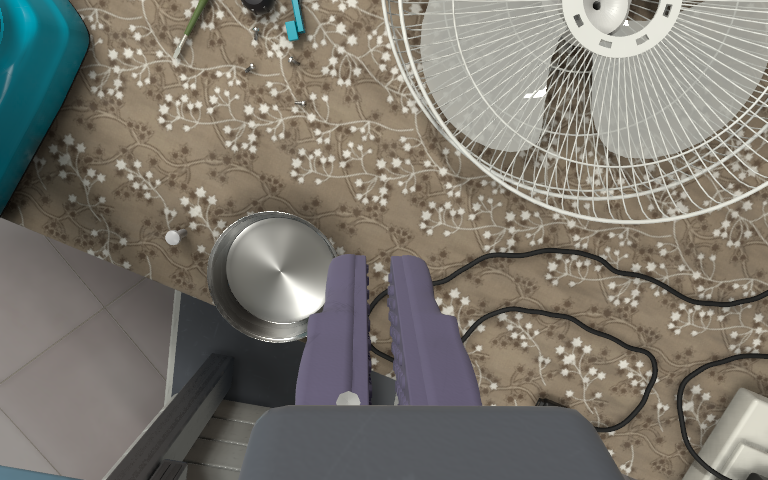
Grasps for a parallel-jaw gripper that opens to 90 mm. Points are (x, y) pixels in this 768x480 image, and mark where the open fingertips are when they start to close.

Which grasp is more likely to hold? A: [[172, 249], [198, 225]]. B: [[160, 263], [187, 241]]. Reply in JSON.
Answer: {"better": "A", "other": "finger_hits_object"}

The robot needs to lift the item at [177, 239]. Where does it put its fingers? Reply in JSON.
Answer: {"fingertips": [[173, 219], [189, 248]]}

